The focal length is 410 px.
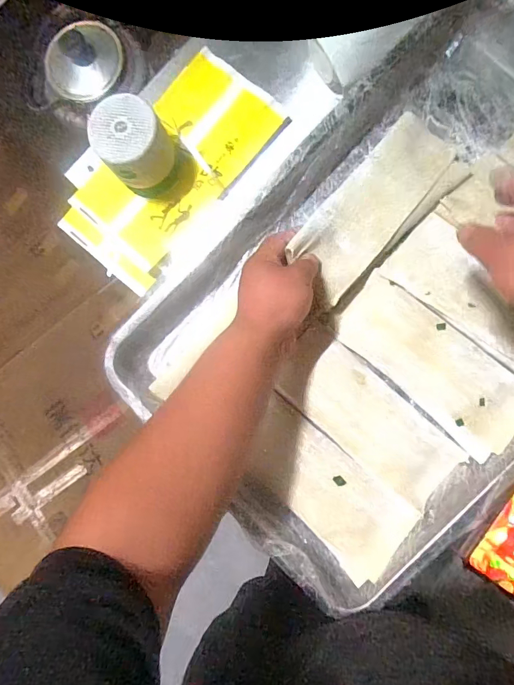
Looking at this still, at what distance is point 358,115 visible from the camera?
0.448 metres

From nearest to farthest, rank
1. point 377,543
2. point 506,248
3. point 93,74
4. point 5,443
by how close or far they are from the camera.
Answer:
point 506,248 → point 377,543 → point 93,74 → point 5,443

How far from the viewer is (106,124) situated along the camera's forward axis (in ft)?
1.356

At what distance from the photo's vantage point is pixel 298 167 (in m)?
0.442

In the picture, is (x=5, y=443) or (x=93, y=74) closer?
(x=93, y=74)

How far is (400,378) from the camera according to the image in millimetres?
443

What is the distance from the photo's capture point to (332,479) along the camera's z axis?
442 mm

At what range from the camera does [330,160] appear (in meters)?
0.467

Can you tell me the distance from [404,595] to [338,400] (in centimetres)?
20.5

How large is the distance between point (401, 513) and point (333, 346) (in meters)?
0.193

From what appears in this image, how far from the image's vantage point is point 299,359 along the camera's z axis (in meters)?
0.462

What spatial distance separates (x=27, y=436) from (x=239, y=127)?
136.9 cm

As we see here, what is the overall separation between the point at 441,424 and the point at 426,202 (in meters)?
0.243

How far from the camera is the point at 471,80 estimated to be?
467 millimetres

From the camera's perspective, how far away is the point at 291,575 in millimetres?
418

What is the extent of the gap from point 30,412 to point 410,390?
1.403 meters

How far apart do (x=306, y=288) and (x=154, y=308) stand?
0.173m

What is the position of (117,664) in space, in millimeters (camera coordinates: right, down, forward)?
(-89, 204, 259)

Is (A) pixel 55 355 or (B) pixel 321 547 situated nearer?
(B) pixel 321 547

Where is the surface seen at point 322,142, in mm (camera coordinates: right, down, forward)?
(71, -217, 441)

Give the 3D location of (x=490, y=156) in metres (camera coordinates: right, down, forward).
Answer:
(0.260, -0.207, 0.453)

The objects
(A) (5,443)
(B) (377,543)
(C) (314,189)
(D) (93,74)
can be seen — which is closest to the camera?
(B) (377,543)
